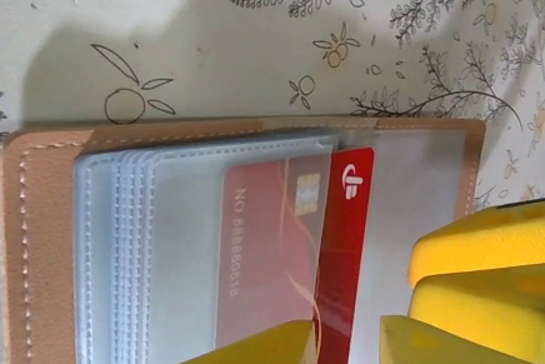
Q1. Which side of the image would the sleeve seen at (174, 252) move toward on its way to the card holder seen at (23, 277), the left or the right?
A1. left

Q2. For the gripper to reach the card holder seen at (23, 277), is the correct image-space direction down or up?
A2. up

Q3. Along the gripper's pointing axis, does a displacement of 30 millimeters bring the fingertips beyond the plane level with the sleeve seen at (174, 252)?
A3. yes

